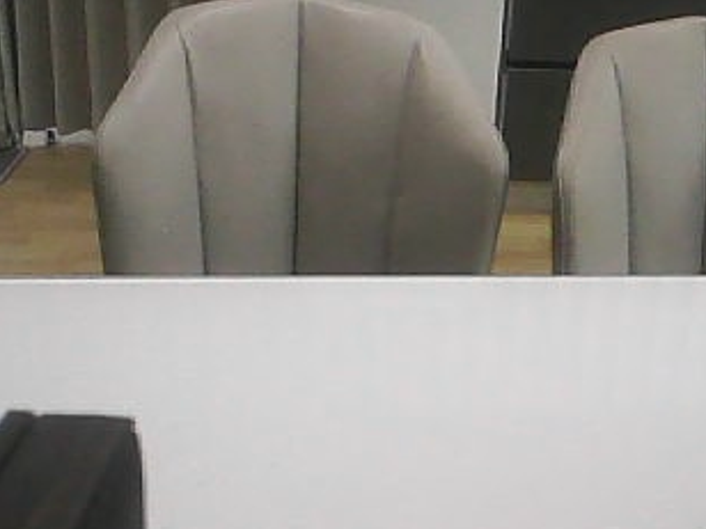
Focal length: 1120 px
Which lies at a shorter distance from the camera: the spot at (106, 243) or the spot at (225, 314)? Tell me briefly. Looks like the spot at (225, 314).
distance from the spot at (395, 298) to the spot at (106, 243)? Roughly is fine. Tell me briefly. ~52 cm
I want to know how far the spot at (661, 46) is from the spot at (361, 147). Roughly is fine. Tell me briefly. About 41 cm apart.
For this image, determine the depth of the spot at (115, 475). Roughly is fine. Tell me briefly. Maybe 11 cm.
